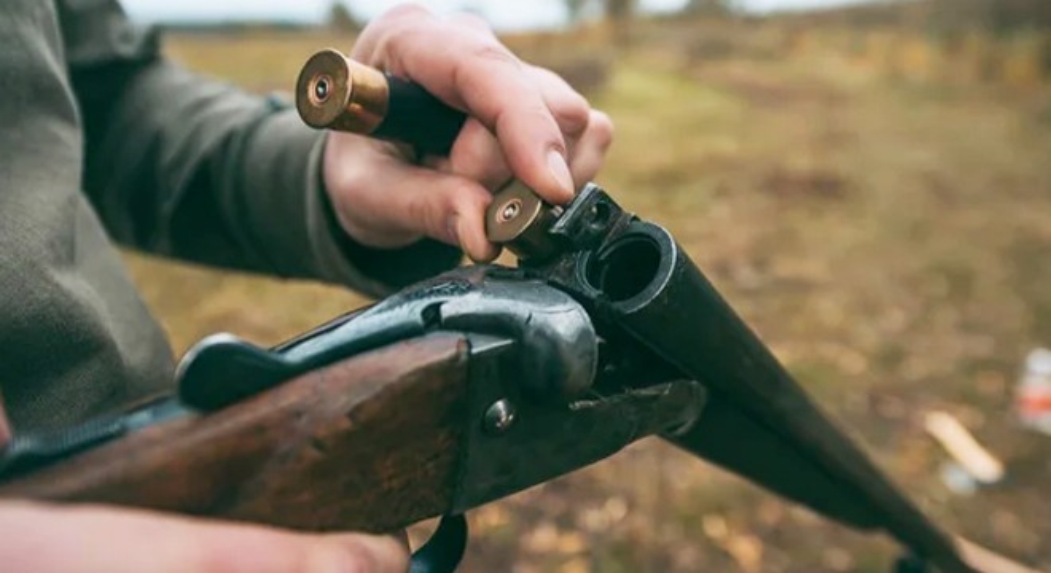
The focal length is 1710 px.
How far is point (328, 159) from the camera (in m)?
0.72
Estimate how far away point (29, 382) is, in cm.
59.5
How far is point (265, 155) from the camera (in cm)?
77.6
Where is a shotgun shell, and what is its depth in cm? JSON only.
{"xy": [341, 94], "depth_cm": 60.1}
